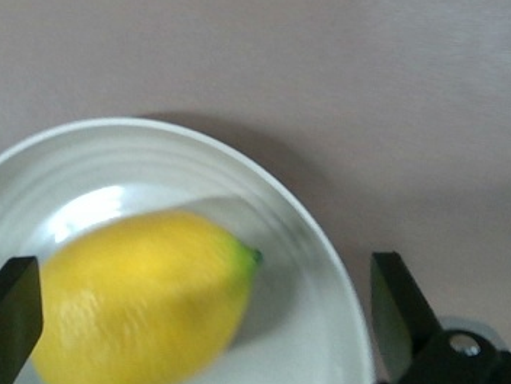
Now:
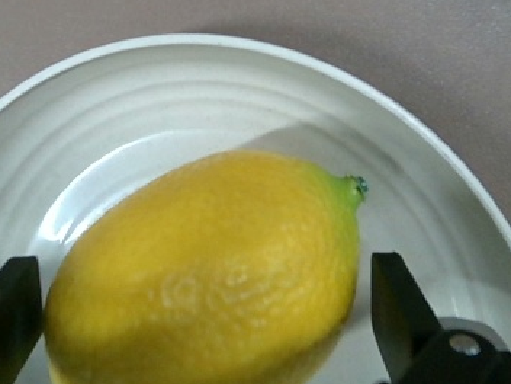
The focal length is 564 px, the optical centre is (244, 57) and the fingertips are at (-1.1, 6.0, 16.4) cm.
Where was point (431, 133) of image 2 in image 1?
[318, 226]
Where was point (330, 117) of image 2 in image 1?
[256, 196]
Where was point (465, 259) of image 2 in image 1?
[327, 317]
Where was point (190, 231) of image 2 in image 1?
[132, 266]
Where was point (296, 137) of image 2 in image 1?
[231, 205]
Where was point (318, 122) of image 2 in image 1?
[248, 198]
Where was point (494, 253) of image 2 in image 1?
[345, 318]
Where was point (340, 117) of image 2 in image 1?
[263, 198]
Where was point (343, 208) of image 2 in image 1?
[240, 270]
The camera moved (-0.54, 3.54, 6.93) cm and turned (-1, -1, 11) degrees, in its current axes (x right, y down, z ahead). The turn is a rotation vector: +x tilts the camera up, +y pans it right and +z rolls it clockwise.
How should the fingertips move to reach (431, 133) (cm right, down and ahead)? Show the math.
In image 1: (318, 226)
Lens distortion: small
Without the rotation = (318, 226) rotated by (1, 1, -11) degrees = (358, 198)
Parallax in x = 358 - 431 = -73 px
Pixels from centre = 358 - 244 = 114 px
Depth = (focal length * move right - pixels from centre * move ahead) / parallax = (564 * (-0.54) - 114 * 6.93) / (-73) = (-304.56 - 790.02) / (-73) = -1094.58 / (-73) = 15.0 cm
Right of the camera = (x - centre x) * depth / focal length = (431 - 244) * 15.0 / 564 = 5.0 cm
Down from the camera = (y - centre y) * depth / focal length = (133 - 57) * 15.0 / 564 = 2.0 cm
From the fingertips = (right, down, depth) - fingertips = (5.0, 2.0, 15.0) - (-1.1, 6.0, 16.4) = (6.1, -4.0, -1.4) cm
Is that point where the fingertips would close? no
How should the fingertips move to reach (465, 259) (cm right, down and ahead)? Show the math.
In image 1: (327, 317)
Lens distortion: small
Without the rotation = (327, 317) rotated by (1, 1, -11) degrees = (383, 285)
Parallax in x = 383 - 465 = -82 px
Pixels from centre = 383 - 244 = 139 px
Depth = (focal length * move right - pixels from centre * move ahead) / parallax = (564 * (-0.54) - 139 * 6.93) / (-82) = (-304.56 - 963.27) / (-82) = -1267.83 / (-82) = 15.5 cm
Right of the camera = (x - centre x) * depth / focal length = (465 - 244) * 15.5 / 564 = 6.1 cm
Down from the camera = (y - centre y) * depth / focal length = (259 - 57) * 15.5 / 564 = 5.6 cm
From the fingertips = (right, down, depth) - fingertips = (6.1, 5.6, 15.5) - (-1.1, 6.0, 16.4) = (7.2, -0.4, -0.9) cm
Is that point where the fingertips would close? no
